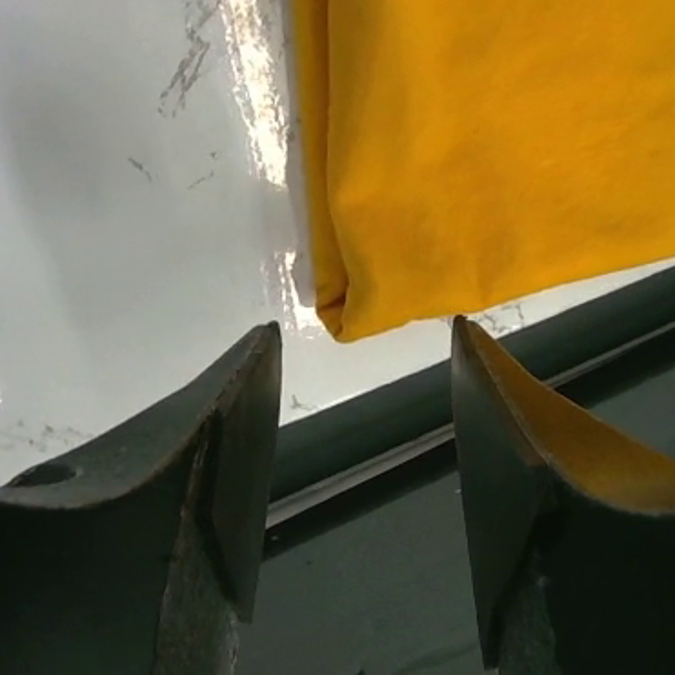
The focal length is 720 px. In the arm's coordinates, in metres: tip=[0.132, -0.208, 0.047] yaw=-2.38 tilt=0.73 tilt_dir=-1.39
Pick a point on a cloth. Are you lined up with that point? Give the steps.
Cloth: pixel (604, 40)
Spot straight below the gripper: (295, 284)
Gap right in the picture ≈ 0.083 m
Gap up in the picture ≈ 0.060 m
Picture right, in the arm's axes = (cos(yaw), sin(yaw)) = (cos(-2.38), sin(-2.38)) = (-0.724, -0.690)
Picture up, in the arm's axes = (-sin(yaw), cos(yaw)) = (0.690, -0.724)
Move = gap right × picture right + gap up × picture up = 0.083 × (-0.724, -0.690) + 0.060 × (0.690, -0.724) = (-0.019, -0.101) m
New position = tip + move = (0.132, -0.208) + (-0.019, -0.101) = (0.113, -0.309) m
Distance to move = √((-0.019)² + (-0.101)²) = 0.103 m
Lined up (within 0.02 m)? 0.103 ≥ 0.02, so no
